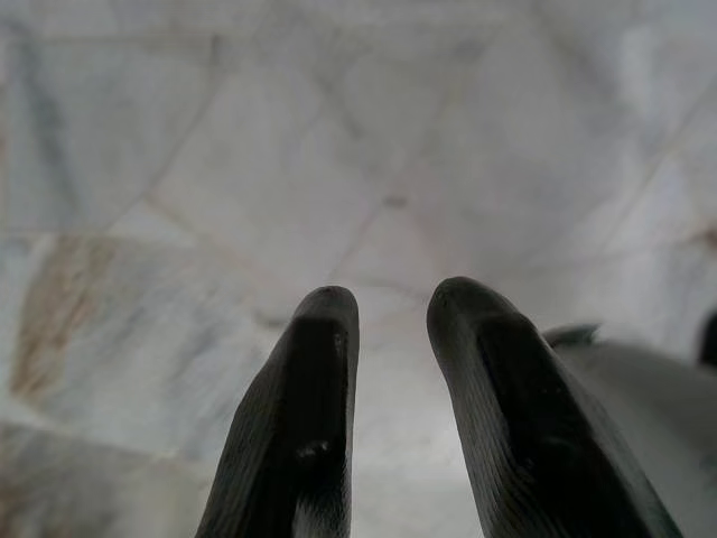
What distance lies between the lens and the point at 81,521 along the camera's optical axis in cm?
78.8

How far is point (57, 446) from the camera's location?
781 millimetres

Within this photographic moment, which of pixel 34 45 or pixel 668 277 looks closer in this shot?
pixel 668 277

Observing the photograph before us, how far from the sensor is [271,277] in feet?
2.327

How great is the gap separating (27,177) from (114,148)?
0.545 ft

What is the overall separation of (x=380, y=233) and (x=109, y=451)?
1.926 ft

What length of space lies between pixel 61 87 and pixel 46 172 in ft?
0.498

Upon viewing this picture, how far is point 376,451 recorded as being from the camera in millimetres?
681

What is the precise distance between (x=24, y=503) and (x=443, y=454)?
73.5 centimetres

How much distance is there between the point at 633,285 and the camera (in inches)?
25.93

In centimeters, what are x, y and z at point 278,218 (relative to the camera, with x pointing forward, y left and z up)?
(71.8, 13.3, 8.2)

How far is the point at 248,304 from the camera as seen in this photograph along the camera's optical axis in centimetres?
71.0

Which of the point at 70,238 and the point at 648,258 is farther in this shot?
the point at 70,238

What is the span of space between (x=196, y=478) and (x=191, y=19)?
2.543 feet

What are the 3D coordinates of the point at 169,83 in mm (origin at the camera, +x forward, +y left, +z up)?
(784, 335, 324)

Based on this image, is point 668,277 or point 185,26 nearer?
point 668,277

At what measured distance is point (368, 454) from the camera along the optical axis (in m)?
0.682

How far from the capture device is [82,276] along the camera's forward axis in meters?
0.764

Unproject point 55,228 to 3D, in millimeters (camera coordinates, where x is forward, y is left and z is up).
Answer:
(782, 533, 73)

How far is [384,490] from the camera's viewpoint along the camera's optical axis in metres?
0.678

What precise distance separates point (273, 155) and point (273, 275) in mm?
195
